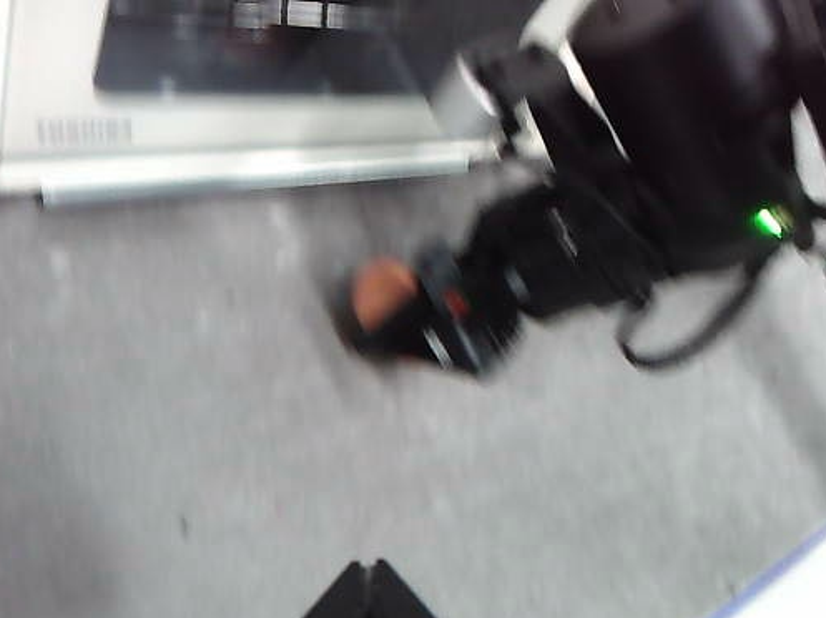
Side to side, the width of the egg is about 39 millimeters.
